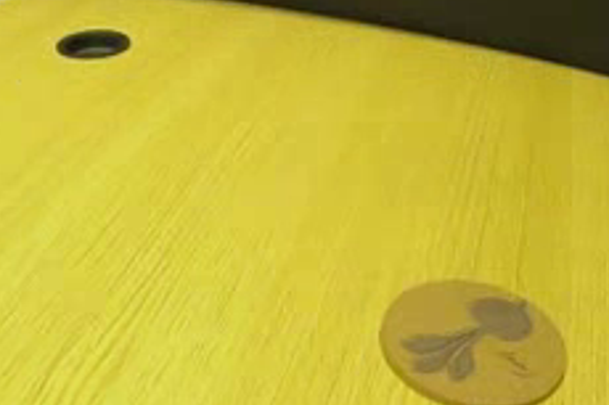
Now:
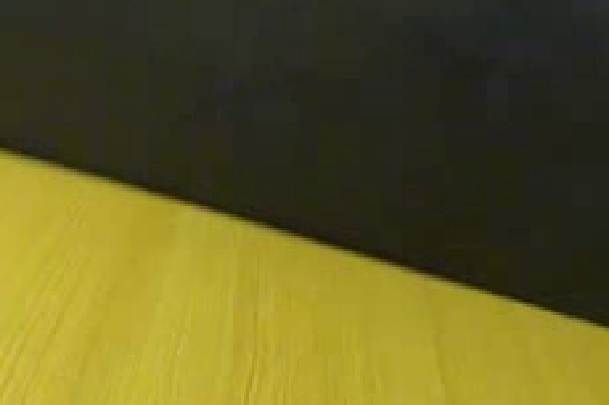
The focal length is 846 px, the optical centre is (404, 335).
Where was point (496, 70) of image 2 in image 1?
out of view
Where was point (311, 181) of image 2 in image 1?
out of view
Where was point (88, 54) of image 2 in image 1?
out of view
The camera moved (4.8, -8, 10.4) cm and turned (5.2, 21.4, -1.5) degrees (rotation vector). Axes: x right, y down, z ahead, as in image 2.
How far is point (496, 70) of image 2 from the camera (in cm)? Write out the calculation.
Same point in image 1: out of view, so can't triangulate
Estimated depth ≈ 53.1 cm
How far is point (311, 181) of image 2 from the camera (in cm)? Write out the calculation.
Same point in image 1: out of view, so can't triangulate
Estimated depth ≈ 57.0 cm
